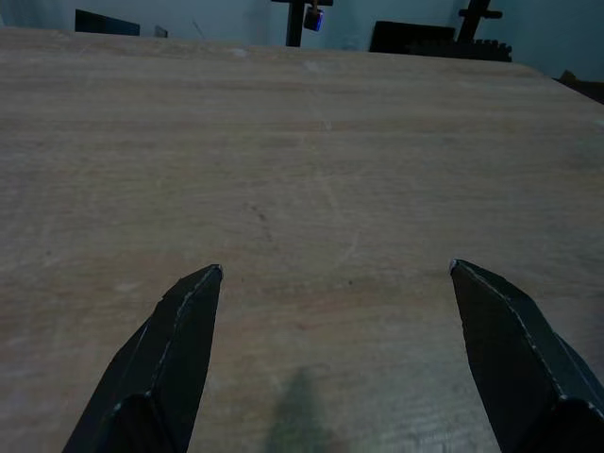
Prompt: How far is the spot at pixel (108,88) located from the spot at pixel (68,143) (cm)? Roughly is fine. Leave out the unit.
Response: 11

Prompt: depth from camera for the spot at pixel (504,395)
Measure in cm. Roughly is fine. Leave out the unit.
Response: 8

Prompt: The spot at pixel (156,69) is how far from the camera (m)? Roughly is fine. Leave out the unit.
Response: 0.40

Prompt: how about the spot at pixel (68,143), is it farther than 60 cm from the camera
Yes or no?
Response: No

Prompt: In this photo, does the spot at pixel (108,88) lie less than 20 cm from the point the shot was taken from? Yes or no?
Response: No

